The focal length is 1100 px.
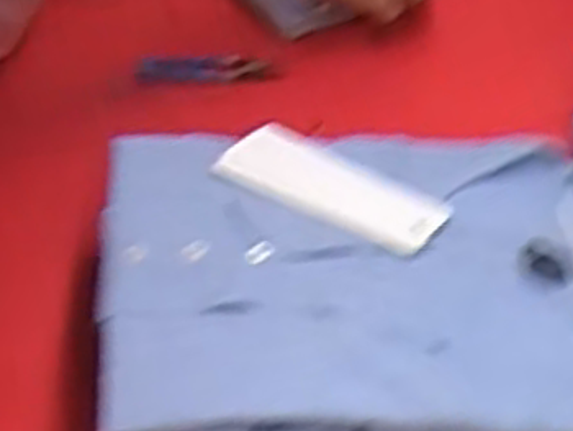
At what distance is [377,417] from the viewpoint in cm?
46.8

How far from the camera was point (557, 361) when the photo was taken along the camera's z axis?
512mm

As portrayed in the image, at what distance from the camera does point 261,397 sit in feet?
1.51

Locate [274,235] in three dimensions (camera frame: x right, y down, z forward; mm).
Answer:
(-6, 10, 543)

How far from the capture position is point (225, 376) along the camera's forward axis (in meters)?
0.47

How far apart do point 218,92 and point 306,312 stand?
0.30 metres

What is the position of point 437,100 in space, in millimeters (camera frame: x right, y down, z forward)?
(111, -84, 814)

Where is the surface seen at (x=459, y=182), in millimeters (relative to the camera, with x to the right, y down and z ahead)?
(95, -18, 611)

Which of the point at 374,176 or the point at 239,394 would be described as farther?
the point at 374,176

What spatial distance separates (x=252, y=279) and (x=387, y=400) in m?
0.09

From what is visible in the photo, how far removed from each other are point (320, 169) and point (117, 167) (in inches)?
4.32

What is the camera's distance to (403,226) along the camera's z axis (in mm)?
564

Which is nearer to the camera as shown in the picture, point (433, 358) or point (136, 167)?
point (433, 358)

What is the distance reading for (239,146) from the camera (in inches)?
23.94

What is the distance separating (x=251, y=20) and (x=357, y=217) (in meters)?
0.28

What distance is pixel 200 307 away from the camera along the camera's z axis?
503mm

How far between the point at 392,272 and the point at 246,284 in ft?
0.25

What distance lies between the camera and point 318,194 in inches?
22.80

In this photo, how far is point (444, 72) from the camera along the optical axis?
800mm

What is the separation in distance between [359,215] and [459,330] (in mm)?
87
